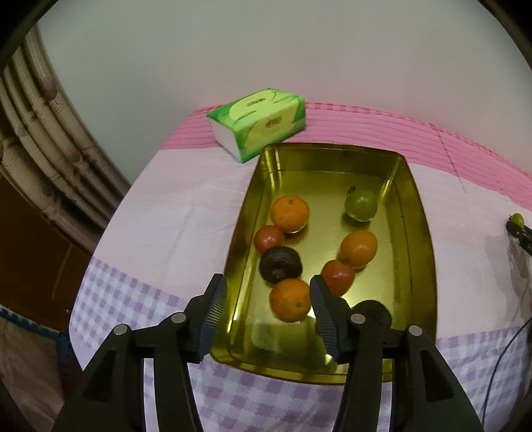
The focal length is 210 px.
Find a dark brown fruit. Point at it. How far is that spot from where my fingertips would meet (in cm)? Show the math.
Where the fingertips would meet: pixel (266, 278), depth ≈ 13.1 cm
Dark brown fruit: pixel (280, 264), depth ≈ 16.9 cm
Forward = object depth − fingertip depth = 16.9 − 13.1 = 3.8 cm
Right of the fingertips ≈ 1.2 cm
Down from the fingertips ≈ -0.2 cm
Distance = √(forward² + right² + down²) = √(3.8² + 1.2² + (-0.2)²) = 4.0 cm
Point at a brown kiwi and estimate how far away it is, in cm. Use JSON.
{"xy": [372, 311], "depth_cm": 13.6}
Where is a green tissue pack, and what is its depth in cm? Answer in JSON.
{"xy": [259, 123], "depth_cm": 25.8}
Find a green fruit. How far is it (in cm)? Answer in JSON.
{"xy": [361, 205], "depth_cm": 19.1}
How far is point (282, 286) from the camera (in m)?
0.16
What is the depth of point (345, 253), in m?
0.17
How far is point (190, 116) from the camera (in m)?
0.43
